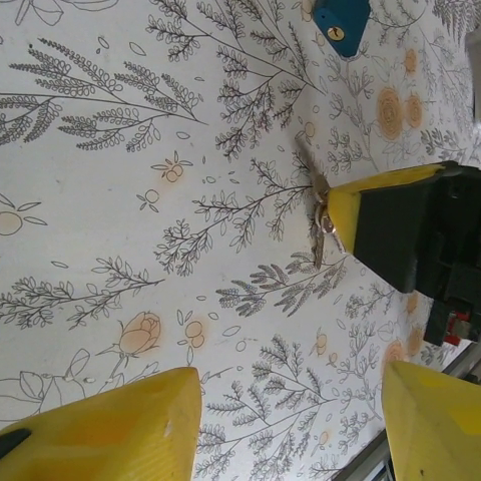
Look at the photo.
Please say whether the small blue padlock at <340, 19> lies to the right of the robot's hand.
yes
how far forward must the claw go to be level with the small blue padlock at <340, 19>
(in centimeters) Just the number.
18.8
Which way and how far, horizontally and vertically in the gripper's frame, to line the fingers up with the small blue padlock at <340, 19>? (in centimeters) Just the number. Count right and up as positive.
2.9, 8.9
